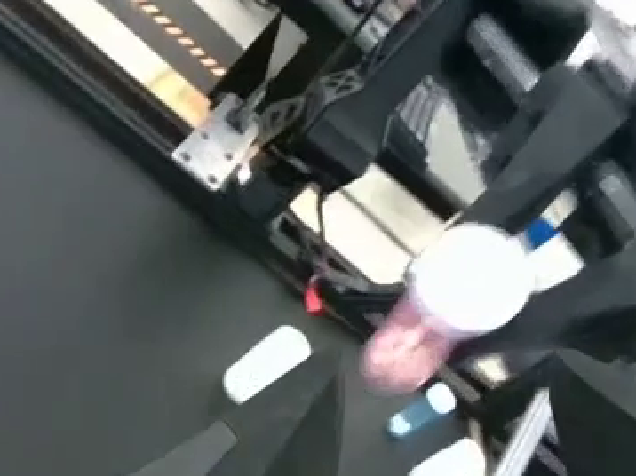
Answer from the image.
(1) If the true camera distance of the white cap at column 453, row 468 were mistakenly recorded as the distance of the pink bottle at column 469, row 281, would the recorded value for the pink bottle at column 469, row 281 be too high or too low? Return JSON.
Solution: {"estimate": "too high"}
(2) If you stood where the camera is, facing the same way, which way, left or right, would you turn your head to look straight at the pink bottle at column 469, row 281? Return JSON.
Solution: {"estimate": "right"}
